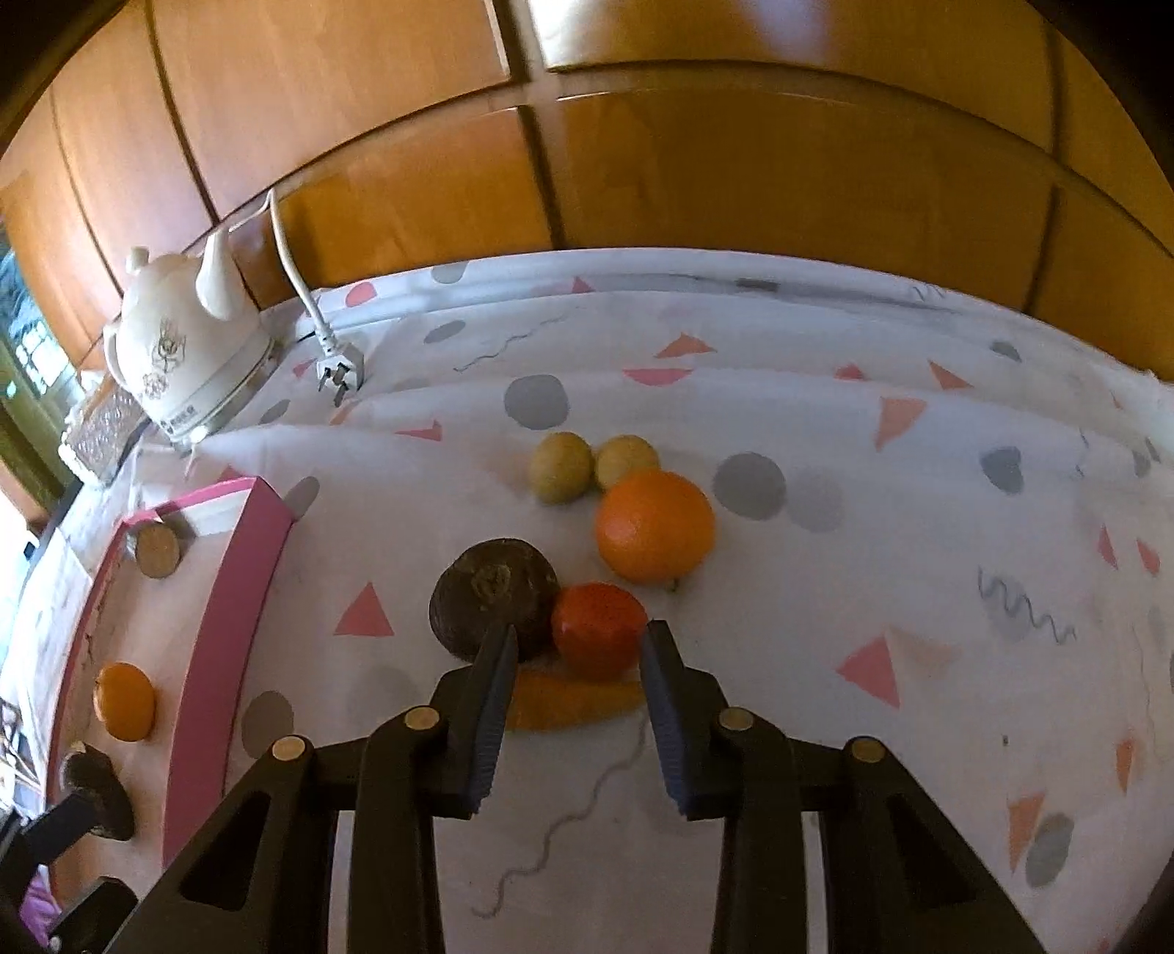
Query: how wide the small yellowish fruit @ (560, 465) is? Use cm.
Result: ~2.5 cm.
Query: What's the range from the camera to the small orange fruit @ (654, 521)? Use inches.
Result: ~5.3 in.
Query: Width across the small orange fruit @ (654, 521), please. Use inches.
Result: ~1.5 in.
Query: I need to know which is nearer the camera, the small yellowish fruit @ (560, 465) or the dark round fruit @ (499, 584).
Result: The dark round fruit.
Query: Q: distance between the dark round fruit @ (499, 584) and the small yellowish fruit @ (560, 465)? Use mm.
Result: ~55 mm.
